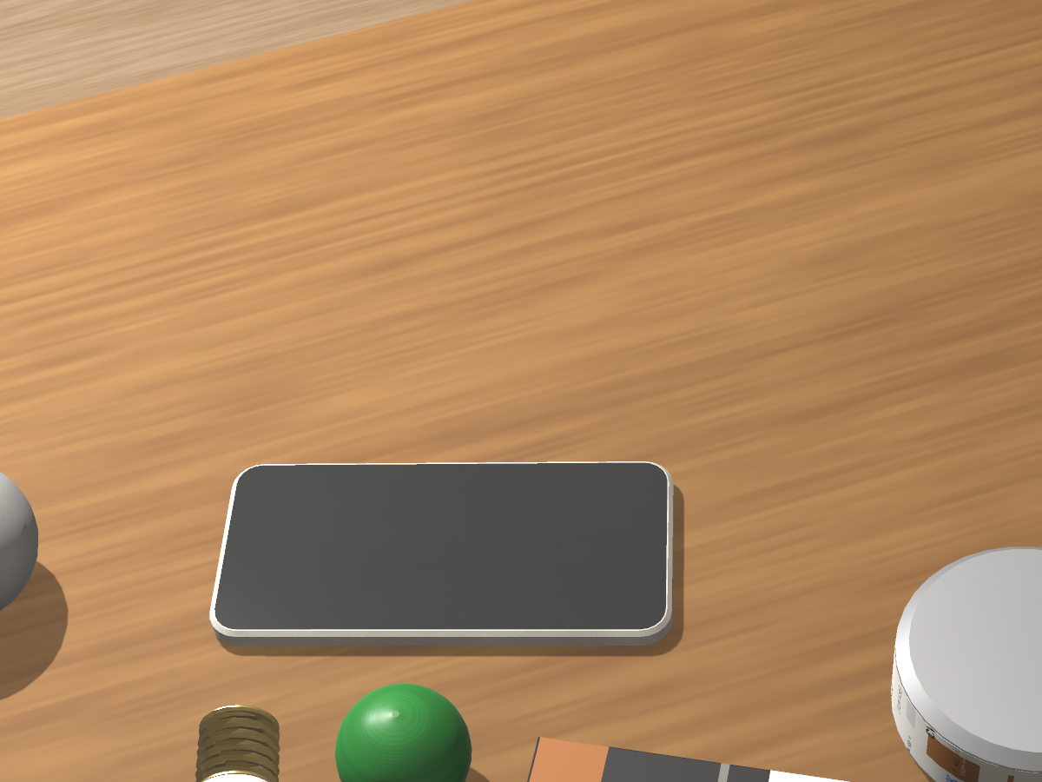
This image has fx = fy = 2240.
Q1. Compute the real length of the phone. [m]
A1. 0.157m

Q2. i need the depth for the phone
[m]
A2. 0.770m

